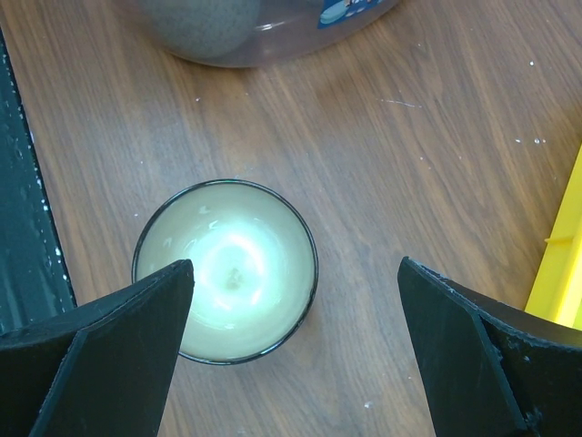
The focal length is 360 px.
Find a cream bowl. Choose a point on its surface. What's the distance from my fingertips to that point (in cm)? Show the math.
Where the fingertips would meet: at (294, 267), depth ≈ 14.9 cm
Cream bowl: at (225, 270), depth ≈ 30.6 cm
Forward = object depth − fingertip depth = 30.6 − 14.9 = 15.7 cm
Right of the fingertips ≈ -6.1 cm
Down from the fingertips ≈ 2.2 cm
Distance = √(forward² + right² + down²) = √(15.7² + (-6.1)² + 2.2²) = 17.0 cm
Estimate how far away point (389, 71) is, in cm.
35.0
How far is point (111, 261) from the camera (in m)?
0.31
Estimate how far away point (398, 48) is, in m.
0.35
